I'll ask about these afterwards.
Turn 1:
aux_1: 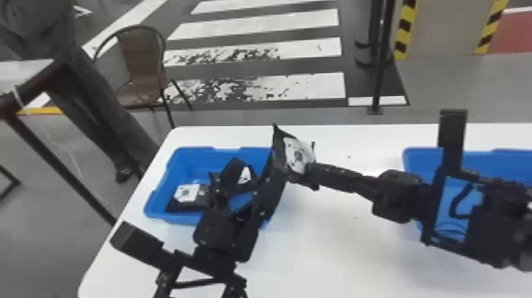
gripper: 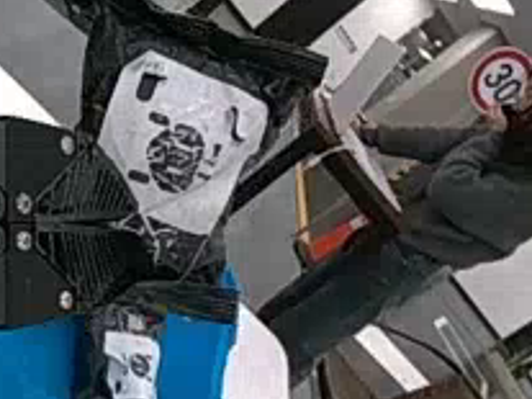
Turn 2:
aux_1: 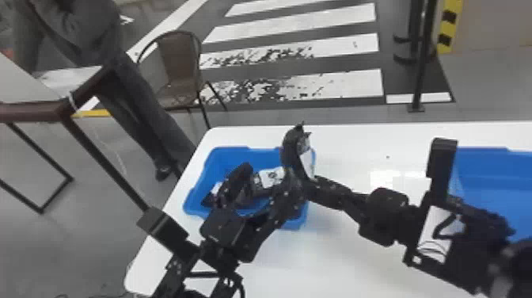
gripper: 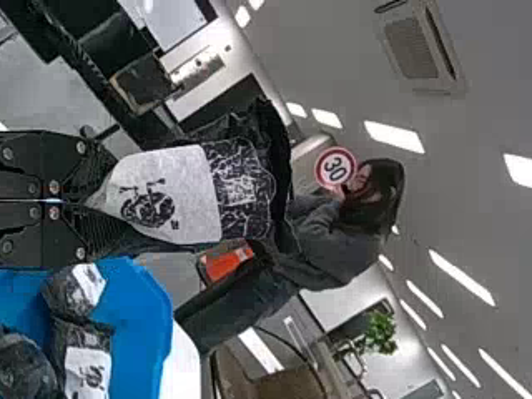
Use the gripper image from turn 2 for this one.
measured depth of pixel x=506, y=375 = 5.59 m
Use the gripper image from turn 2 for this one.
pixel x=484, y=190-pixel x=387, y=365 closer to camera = pixel x=484, y=190
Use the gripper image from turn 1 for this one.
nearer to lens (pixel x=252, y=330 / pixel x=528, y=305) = pixel x=252, y=330
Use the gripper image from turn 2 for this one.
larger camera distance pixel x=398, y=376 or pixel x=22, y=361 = pixel x=398, y=376
